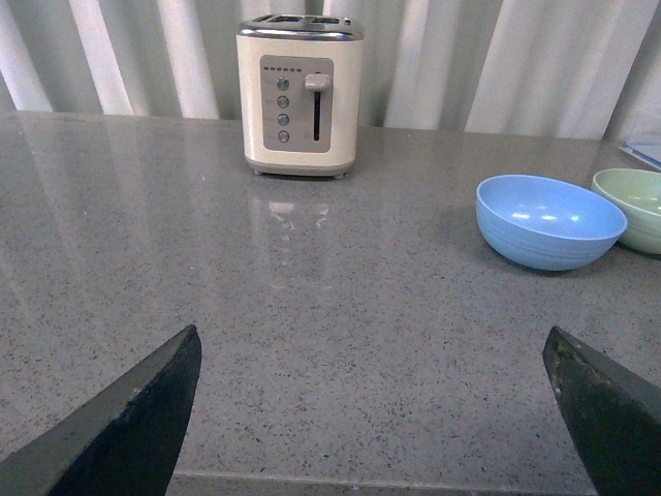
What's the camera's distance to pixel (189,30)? Somewhere near 69.1 cm.
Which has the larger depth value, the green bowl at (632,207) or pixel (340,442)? the green bowl at (632,207)
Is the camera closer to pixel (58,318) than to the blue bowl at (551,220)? Yes.
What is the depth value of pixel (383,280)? The depth is 36.6 cm.
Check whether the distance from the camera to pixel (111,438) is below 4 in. Yes.
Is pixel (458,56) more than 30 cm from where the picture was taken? Yes.
